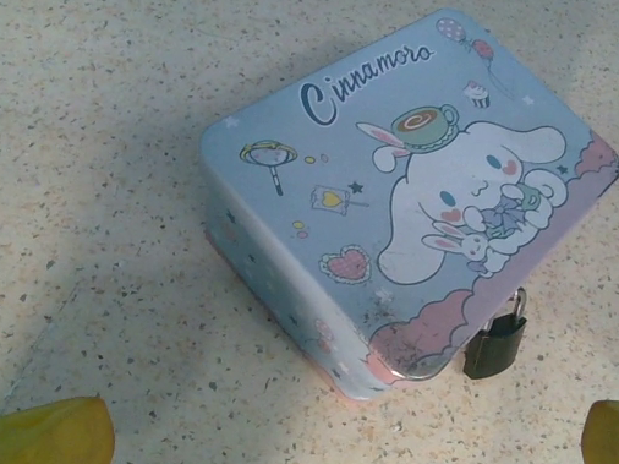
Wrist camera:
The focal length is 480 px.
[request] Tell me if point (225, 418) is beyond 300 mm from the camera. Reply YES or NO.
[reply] NO
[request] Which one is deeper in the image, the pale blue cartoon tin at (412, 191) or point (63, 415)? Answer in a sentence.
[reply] The pale blue cartoon tin at (412, 191) is the more distant one.
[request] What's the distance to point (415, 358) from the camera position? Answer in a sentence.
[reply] It's roughly 163 mm from the lens.
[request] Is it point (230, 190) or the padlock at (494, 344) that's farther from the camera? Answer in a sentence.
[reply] The padlock at (494, 344) lies farther out.
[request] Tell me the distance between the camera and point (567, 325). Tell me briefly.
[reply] Close to 267 mm.
